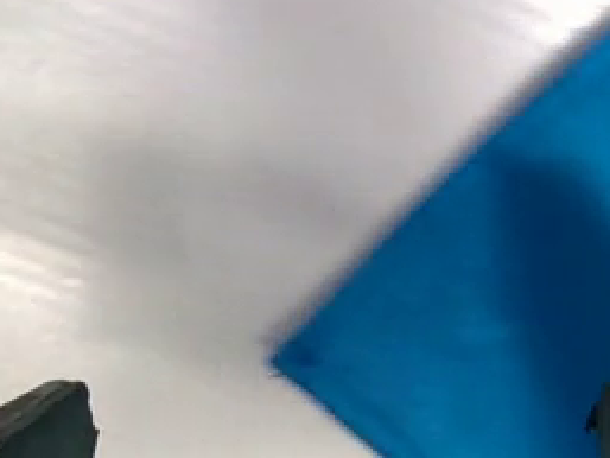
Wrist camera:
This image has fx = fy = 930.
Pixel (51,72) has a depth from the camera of 17.5 cm.
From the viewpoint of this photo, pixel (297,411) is 19.7 cm away.
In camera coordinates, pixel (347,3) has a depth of 17.2 cm.
